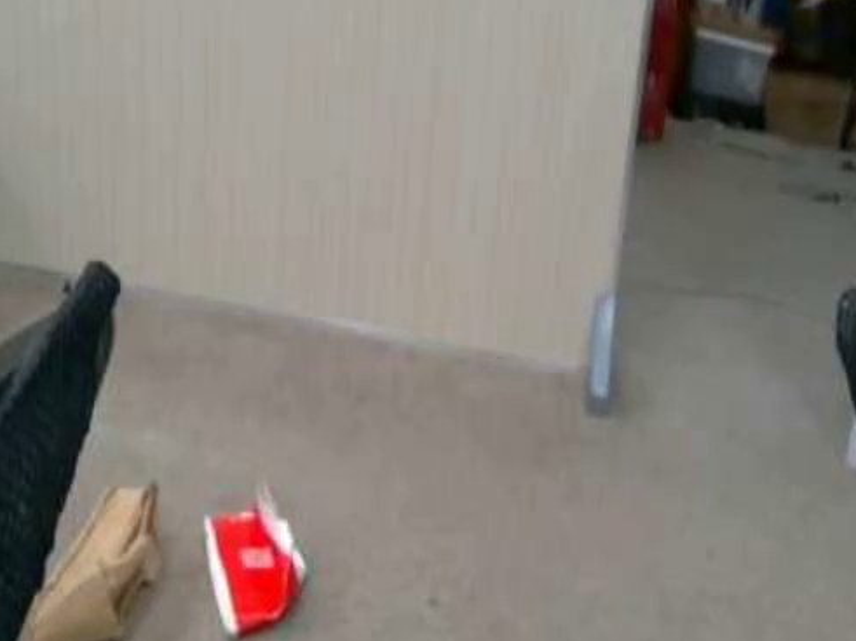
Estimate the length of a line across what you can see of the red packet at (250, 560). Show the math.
Real size: about 9.1 cm
Endpoints: (211, 576), (295, 544)
Size in pixels = sqrt((295 - 211)^2 + (576 - 544)^2) = 90 px
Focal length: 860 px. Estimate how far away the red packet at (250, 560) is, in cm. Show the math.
Depth = focal length * real size / size in pixels = 860 * 9.1 / 90 = 87.0 cm
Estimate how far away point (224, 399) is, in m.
1.244
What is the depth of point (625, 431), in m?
1.318
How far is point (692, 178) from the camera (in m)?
3.023
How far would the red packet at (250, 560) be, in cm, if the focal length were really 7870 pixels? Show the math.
Depth = focal length * real size / size in pixels = 7870 * 9.1 / 90 = 795.7 cm
